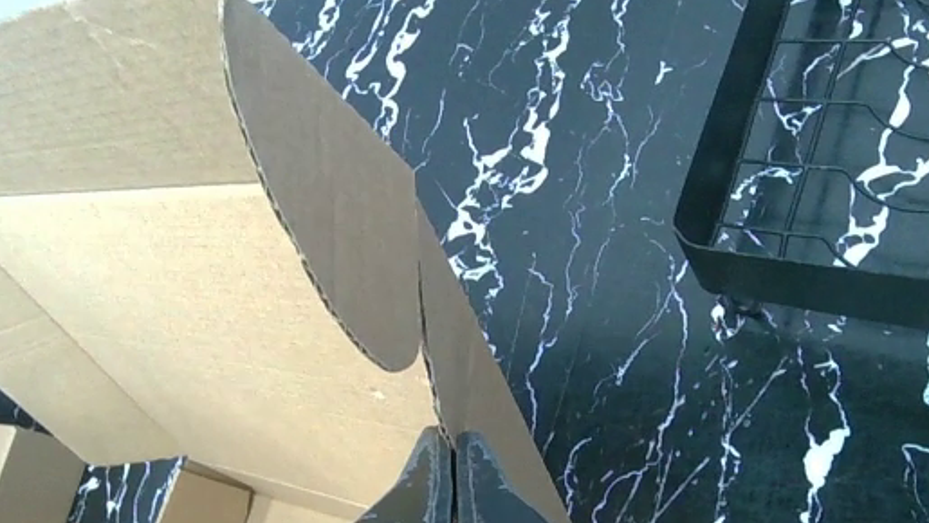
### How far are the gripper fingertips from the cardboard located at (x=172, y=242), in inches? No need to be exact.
5 in

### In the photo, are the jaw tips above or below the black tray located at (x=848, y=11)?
below

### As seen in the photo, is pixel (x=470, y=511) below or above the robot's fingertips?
below

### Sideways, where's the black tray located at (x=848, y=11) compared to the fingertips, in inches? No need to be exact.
8 in to the right

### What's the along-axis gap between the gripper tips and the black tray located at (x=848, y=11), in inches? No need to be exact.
12 in

